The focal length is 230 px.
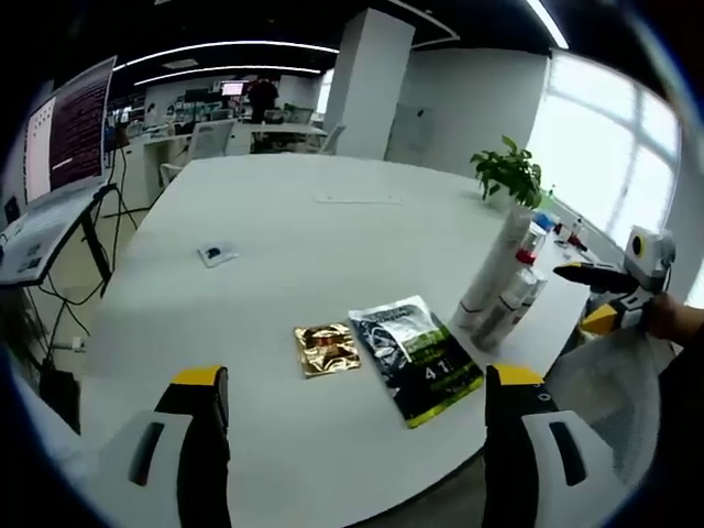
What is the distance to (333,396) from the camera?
202 mm

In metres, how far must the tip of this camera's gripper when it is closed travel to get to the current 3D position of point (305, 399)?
0.116

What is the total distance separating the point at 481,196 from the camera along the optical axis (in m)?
1.102

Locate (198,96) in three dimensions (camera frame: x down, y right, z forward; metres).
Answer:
(-3.500, -3.301, 3.033)

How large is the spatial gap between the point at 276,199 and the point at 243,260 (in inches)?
9.97

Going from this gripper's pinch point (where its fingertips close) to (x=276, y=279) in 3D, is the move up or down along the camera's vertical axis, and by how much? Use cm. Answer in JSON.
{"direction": "up", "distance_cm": 2.8}

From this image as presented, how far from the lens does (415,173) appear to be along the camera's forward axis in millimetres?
1121

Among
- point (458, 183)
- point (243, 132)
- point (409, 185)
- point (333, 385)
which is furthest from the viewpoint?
point (243, 132)

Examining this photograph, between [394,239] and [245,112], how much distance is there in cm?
438.0

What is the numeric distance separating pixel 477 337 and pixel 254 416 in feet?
0.934

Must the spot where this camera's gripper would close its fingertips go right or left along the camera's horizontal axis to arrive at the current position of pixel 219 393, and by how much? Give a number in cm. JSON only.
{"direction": "left", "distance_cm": 5.5}

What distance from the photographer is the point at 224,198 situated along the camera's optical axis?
50.1 centimetres

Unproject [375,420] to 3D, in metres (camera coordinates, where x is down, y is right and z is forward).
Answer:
(0.151, 0.018, 0.187)

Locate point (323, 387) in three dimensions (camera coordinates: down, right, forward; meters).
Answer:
(0.123, -0.033, 0.208)

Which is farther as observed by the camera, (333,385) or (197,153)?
(197,153)

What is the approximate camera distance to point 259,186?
23.36 inches

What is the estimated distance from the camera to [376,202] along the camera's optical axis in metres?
0.636

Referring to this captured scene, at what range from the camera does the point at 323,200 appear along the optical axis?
1.886 ft

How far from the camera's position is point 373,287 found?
0.345 metres

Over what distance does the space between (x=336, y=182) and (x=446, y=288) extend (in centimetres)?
51.8

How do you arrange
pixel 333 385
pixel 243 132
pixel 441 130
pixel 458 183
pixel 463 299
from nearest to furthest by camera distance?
pixel 333 385 < pixel 463 299 < pixel 458 183 < pixel 243 132 < pixel 441 130

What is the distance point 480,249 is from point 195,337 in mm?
608

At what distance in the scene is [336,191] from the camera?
649mm

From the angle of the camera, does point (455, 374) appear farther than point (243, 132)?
No

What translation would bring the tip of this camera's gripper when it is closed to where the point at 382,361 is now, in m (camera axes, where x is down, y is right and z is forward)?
(0.057, 0.031, 0.117)

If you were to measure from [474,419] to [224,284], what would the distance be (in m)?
0.360

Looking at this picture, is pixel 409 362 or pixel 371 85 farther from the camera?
pixel 371 85
